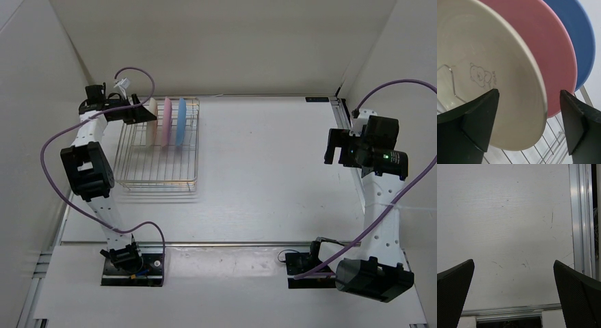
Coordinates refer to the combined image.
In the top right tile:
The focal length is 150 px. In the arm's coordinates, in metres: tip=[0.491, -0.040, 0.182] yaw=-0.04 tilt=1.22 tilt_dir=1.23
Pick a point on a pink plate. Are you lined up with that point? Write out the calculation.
Pink plate: pixel (547, 49)
Spot straight below the gripper: (528, 92)
Gap right in the image ≈ 0.022 m
Gap up in the image ≈ 0.052 m
Image right, in the arm's axes = (cos(yaw), sin(yaw)) = (cos(-0.04), sin(-0.04)) = (0.999, -0.040)
Image up, in the arm's axes = (-sin(yaw), cos(yaw)) = (0.040, 0.999)
Move = gap right × image right + gap up × image up = 0.022 × (0.999, -0.040) + 0.052 × (0.040, 0.999) = (0.024, 0.051) m
Goal = tip + move = (0.491, -0.040) + (0.024, 0.051) = (0.515, 0.011) m
Distance to move = √(0.024² + 0.051²) = 0.056 m
Lined up (within 0.02 m)? 0.056 ≥ 0.02, so no
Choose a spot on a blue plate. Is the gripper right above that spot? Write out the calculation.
Blue plate: pixel (578, 30)
Spot straight below the gripper: (528, 92)
Gap right in the image ≈ 0.069 m
Gap up in the image ≈ 0.087 m
Image right, in the arm's axes = (cos(yaw), sin(yaw)) = (cos(-0.04), sin(-0.04)) = (0.999, -0.040)
Image up, in the arm's axes = (-sin(yaw), cos(yaw)) = (0.040, 0.999)
Move = gap right × image right + gap up × image up = 0.069 × (0.999, -0.040) + 0.087 × (0.040, 0.999) = (0.072, 0.084) m
Goal = tip + move = (0.491, -0.040) + (0.072, 0.084) = (0.563, 0.044) m
Distance to move = √(0.072² + 0.084²) = 0.111 m
Lined up (within 0.02 m)? 0.111 ≥ 0.02, so no
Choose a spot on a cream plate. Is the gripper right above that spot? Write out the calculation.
Cream plate: pixel (473, 67)
Spot straight below the gripper: (528, 92)
Gap right in the image ≈ -0.042 m
Gap up in the image ≈ 0.031 m
Image right, in the arm's axes = (cos(yaw), sin(yaw)) = (cos(-0.04), sin(-0.04)) = (0.999, -0.040)
Image up, in the arm's axes = (-sin(yaw), cos(yaw)) = (0.040, 0.999)
Move = gap right × image right + gap up × image up = -0.042 × (0.999, -0.040) + 0.031 × (0.040, 0.999) = (-0.041, 0.033) m
Goal = tip + move = (0.491, -0.040) + (-0.041, 0.033) = (0.450, -0.007) m
Distance to move = √((-0.041)² + 0.033²) = 0.053 m
Lined up (within 0.02 m)? 0.053 ≥ 0.02, so no
